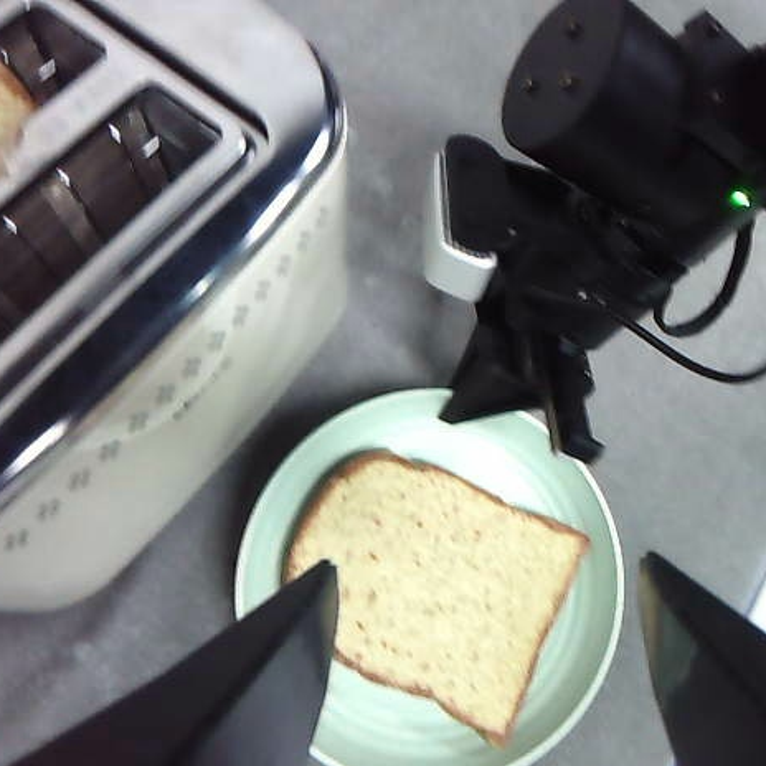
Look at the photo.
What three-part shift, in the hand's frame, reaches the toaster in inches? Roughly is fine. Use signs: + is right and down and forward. [-5, -1, 6]
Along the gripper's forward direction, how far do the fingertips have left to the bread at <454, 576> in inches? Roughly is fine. 9
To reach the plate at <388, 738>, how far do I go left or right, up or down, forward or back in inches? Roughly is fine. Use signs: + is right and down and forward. [-2, 8, 7]
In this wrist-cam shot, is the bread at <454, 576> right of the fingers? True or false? false
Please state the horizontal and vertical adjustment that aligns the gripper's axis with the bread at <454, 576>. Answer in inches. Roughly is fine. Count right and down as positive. [-1, 6]
